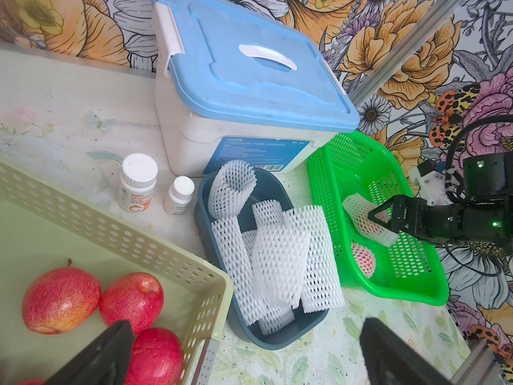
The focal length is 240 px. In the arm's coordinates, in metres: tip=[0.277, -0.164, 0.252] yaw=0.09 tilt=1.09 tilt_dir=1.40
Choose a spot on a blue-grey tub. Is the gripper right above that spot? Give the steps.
Blue-grey tub: at (285, 339)
Spot straight below the gripper: (165, 348)
Gap right in the picture ~ 0.141 m
Gap up in the picture ~ 0.010 m
Picture right, in the arm's axes = (cos(yaw), sin(yaw)) = (cos(0.09), sin(0.09)) = (0.996, 0.090)
Picture up, in the arm's axes = (-sin(yaw), cos(yaw)) = (-0.090, 0.996)
Move = gap right * picture right + gap up * picture up = 0.141 * (0.996, 0.090) + 0.010 * (-0.090, 0.996) = (0.140, 0.023) m
Target = tip + move = (0.277, -0.164) + (0.140, 0.023) = (0.417, -0.141) m
Length of the move = sqrt(0.140**2 + 0.023**2) = 0.142 m
Lined up (within 0.02 m)? 0.142 >= 0.02, so no
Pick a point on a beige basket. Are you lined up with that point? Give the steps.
Beige basket: at (101, 222)
Spot straight below the gripper: (165, 348)
Gap right in the picture ~ -0.089 m
Gap up in the picture ~ 0.109 m
Picture right, in the arm's axes = (cos(yaw), sin(yaw)) = (cos(0.09), sin(0.09)) = (0.996, 0.090)
Picture up, in the arm's axes = (-sin(yaw), cos(yaw)) = (-0.090, 0.996)
Move = gap right * picture right + gap up * picture up = -0.089 * (0.996, 0.090) + 0.109 * (-0.090, 0.996) = (-0.098, 0.101) m
Target = tip + move = (0.277, -0.164) + (-0.098, 0.101) = (0.179, -0.063) m
Length of the move = sqrt((-0.098)**2 + 0.101**2) = 0.141 m
Lined up (within 0.02 m)? 0.141 >= 0.02, so no
